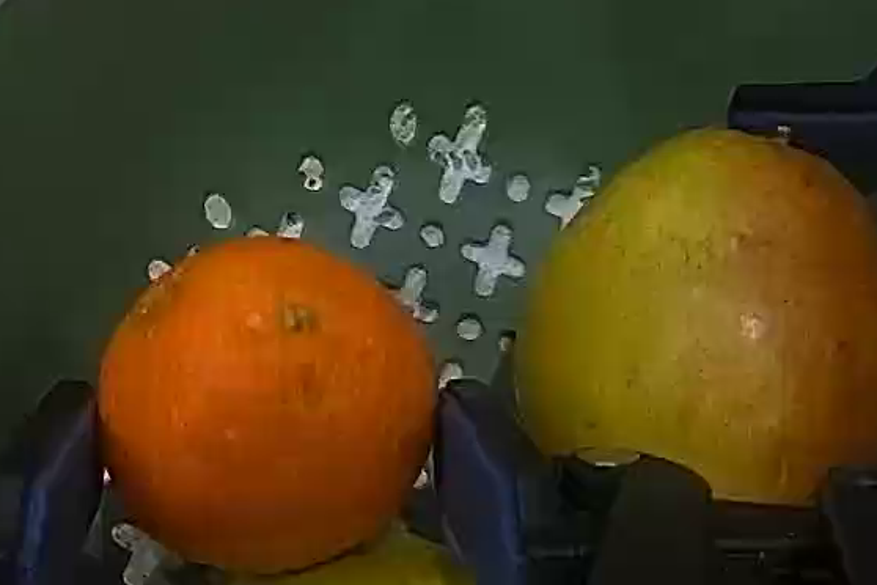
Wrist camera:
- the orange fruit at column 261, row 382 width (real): 4.2 cm
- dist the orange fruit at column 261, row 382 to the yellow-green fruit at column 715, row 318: 6.3 cm
